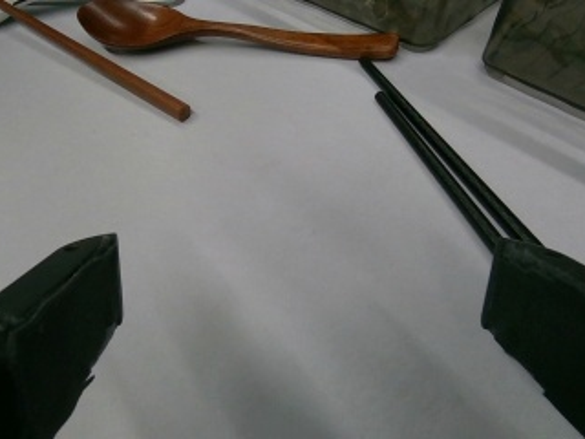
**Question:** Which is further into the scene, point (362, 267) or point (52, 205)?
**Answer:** point (52, 205)

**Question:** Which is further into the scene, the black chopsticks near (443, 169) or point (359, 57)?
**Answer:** point (359, 57)

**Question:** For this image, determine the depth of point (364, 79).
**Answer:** about 19.2 centimetres

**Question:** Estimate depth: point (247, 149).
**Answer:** about 17.3 centimetres

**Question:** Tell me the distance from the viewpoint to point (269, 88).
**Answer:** about 19.5 centimetres

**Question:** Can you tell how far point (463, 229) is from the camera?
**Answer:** about 14.2 centimetres

